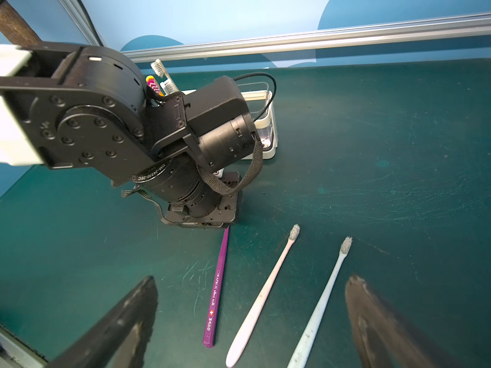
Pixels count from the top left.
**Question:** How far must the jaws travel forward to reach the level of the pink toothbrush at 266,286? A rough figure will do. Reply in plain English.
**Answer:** Approximately 131 mm.

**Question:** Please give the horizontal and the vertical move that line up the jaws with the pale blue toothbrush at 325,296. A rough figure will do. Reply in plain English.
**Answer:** Slide 101 mm to the right and 170 mm down.

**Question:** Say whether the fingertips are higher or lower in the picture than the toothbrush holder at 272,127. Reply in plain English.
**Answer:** The fingertips are lower in the picture.

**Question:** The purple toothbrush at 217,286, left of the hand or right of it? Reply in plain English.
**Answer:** I'm going with left.

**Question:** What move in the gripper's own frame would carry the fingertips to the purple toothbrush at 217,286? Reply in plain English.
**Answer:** Measured from the fingertips in gripper coordinates, the purple toothbrush at 217,286 lies 46 mm to the left, 188 mm down and 138 mm forward.

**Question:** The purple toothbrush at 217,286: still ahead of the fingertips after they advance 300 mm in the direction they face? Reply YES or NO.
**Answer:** NO

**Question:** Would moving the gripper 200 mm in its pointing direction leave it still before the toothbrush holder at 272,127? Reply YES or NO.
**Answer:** YES

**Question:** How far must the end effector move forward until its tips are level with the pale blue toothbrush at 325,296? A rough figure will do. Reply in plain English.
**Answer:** 113 mm.

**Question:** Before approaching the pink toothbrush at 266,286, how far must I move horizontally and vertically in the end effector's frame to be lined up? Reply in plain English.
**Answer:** In the gripper's own frame, pointing the fingers straight at the pink toothbrush at 266,286 calls for a shift of 26 mm to the right and 178 mm down.

